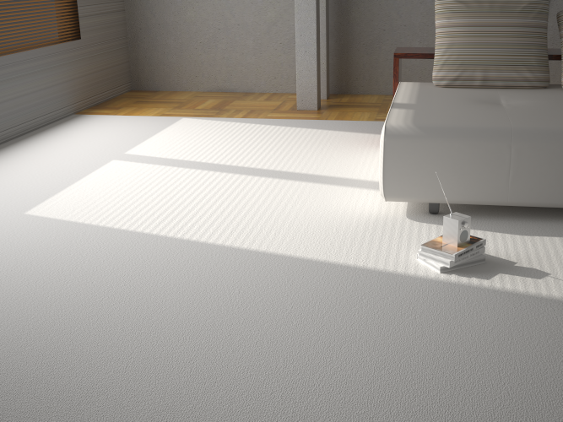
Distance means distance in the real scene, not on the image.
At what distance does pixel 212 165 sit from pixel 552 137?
7.87 feet

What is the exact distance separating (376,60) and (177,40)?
2163 millimetres

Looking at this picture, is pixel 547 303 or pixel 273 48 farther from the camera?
pixel 273 48

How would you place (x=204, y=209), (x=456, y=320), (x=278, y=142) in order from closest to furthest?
(x=456, y=320)
(x=204, y=209)
(x=278, y=142)

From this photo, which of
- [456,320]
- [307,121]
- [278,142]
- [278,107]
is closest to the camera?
[456,320]

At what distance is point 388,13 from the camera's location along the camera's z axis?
7582 mm

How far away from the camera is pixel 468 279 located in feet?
10.7

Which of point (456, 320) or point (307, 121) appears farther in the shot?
point (307, 121)

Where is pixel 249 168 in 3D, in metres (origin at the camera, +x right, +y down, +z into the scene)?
(-0.22, -0.29, 5.15)

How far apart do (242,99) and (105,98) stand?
140 centimetres

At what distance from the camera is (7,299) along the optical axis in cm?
325

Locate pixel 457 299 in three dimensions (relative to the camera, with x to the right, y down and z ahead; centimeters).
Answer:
(74, 37, 309)

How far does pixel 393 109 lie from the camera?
4.35 meters

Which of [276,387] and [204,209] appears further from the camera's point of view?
[204,209]

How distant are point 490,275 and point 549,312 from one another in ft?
1.34

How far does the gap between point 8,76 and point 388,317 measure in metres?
4.31

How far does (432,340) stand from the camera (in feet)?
9.06

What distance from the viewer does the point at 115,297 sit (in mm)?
3225

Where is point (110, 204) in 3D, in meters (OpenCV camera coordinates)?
(-1.00, -0.04, 4.46)

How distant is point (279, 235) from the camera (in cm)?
389

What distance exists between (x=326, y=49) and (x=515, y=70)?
9.47 ft

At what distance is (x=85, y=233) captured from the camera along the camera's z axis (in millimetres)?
3999

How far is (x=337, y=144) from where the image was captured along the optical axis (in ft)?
18.9
